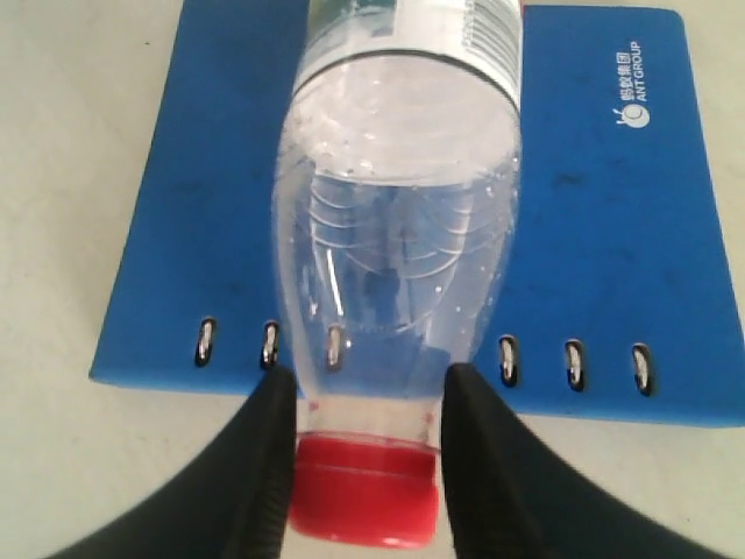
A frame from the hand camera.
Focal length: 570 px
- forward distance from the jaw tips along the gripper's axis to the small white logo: 10 centimetres.
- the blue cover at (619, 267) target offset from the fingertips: Right 8 centimetres, then up 1 centimetre, then forward 6 centimetres.
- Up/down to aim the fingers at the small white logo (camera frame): Up.
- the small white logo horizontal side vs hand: Right.
